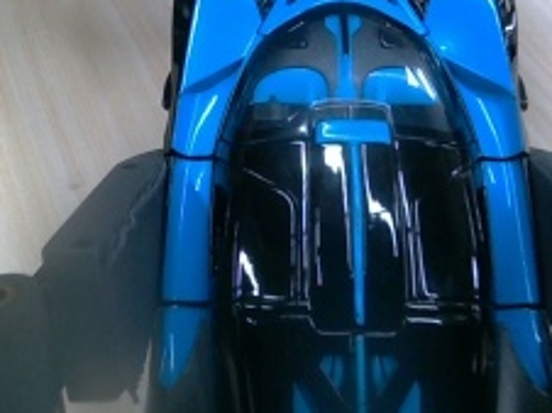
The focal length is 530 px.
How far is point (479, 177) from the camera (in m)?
0.079
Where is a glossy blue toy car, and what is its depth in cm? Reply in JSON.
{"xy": [355, 323], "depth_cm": 7.3}
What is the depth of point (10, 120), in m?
0.186
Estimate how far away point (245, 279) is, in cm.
7.6
